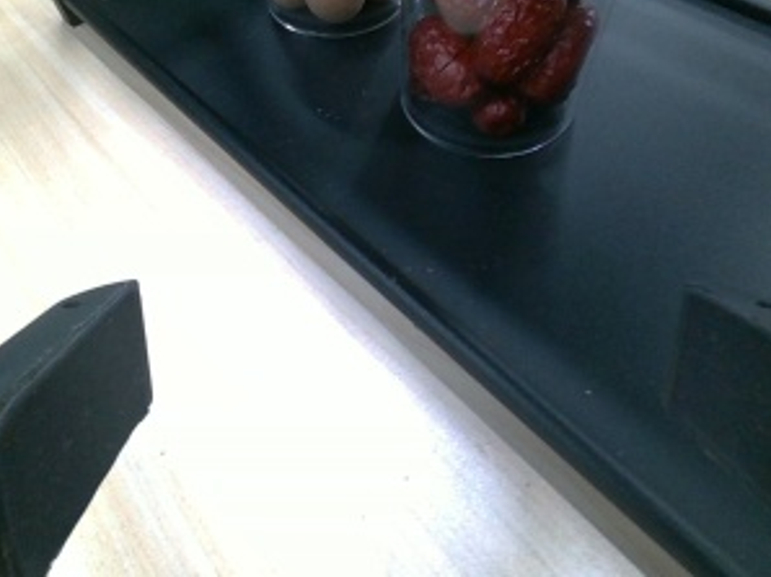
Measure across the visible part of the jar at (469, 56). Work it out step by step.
Physical size ≈ 5.6 cm
Endpoints: (404, 56), (586, 56)
Apparent size = 586 - 404 = 182 px
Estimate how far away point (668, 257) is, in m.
0.169
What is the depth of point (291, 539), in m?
0.139
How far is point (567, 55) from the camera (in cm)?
16.9
